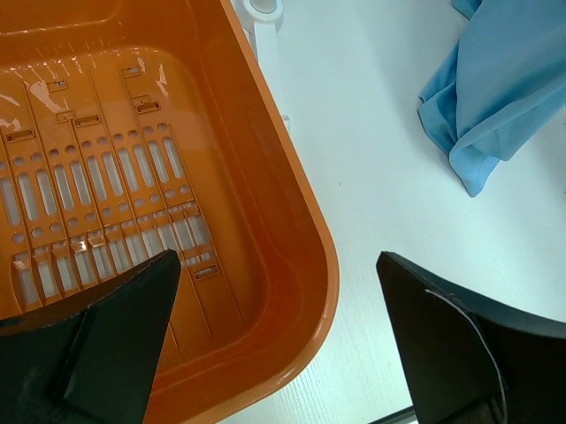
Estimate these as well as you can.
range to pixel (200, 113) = 38.9cm
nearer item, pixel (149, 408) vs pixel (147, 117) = pixel (149, 408)
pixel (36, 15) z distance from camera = 32.2cm
